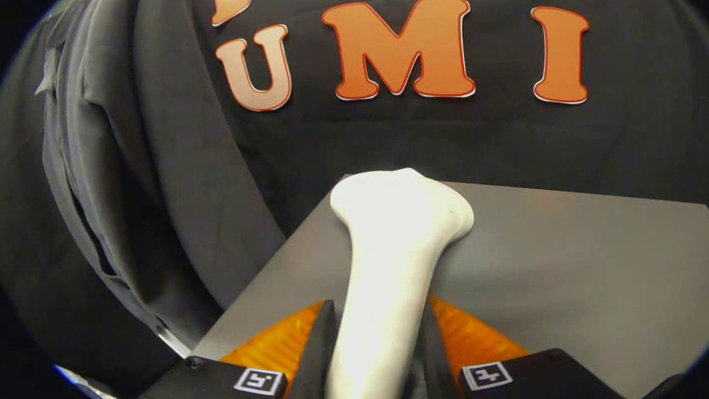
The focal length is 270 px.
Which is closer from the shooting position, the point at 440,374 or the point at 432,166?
the point at 440,374

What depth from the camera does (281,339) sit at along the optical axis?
3.80 inches

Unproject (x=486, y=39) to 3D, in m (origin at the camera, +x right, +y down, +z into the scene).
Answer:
(0.327, -0.470, 0.515)

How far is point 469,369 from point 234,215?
0.19 meters

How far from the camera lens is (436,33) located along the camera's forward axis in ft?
1.77

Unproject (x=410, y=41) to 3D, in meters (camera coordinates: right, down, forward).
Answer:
(0.134, -0.464, 0.571)

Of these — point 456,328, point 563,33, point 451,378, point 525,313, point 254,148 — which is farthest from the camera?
point 254,148

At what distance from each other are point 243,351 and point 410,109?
0.73m

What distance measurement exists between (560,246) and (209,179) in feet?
0.90

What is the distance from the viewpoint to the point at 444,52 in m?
0.57

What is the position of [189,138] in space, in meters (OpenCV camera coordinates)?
(-0.110, -0.045, 0.152)

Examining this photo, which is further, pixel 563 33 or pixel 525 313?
pixel 563 33

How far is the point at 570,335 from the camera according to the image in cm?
10.8

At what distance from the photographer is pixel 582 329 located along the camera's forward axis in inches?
4.20

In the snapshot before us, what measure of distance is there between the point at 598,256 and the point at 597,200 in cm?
9.5

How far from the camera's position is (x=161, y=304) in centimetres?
17.3

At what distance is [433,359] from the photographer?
0.08 meters

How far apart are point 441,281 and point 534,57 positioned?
0.71 metres

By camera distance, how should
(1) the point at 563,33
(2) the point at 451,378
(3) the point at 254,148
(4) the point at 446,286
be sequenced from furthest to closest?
(3) the point at 254,148, (1) the point at 563,33, (4) the point at 446,286, (2) the point at 451,378

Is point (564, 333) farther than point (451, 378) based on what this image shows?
Yes

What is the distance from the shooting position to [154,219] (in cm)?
14.9

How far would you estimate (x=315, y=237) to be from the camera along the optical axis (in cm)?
23.6

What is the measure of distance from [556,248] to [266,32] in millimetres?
902
